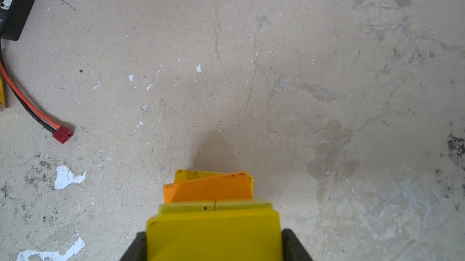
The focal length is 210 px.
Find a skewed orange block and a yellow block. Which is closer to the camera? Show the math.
Skewed orange block: pixel (208, 188), depth ≈ 13.5 cm
Yellow block: pixel (214, 250), depth ≈ 8.6 cm
Compare the depths: 8.6 < 13.5
Answer: yellow block
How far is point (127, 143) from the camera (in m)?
0.203
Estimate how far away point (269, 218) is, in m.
0.088
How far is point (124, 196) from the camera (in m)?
0.193
